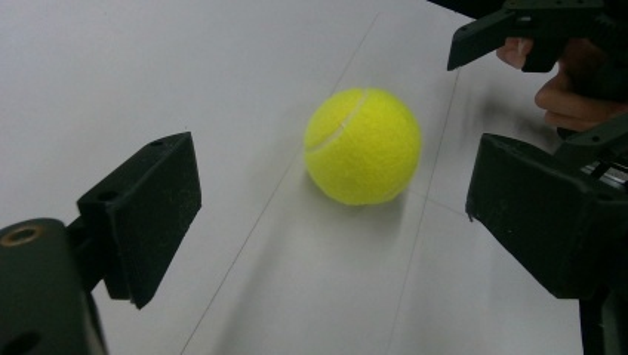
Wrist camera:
check: width of the fuzzy yellow-green tennis ball located at (363, 133) < 0.03 metres?
Answer: Nope.
How far off is the fuzzy yellow-green tennis ball located at (363, 133) from whoever took this picture? Use m. Reply in plain English.
Answer: Relative to the camera, the fuzzy yellow-green tennis ball located at (363, 133) sits at a depth of 0.157 metres.
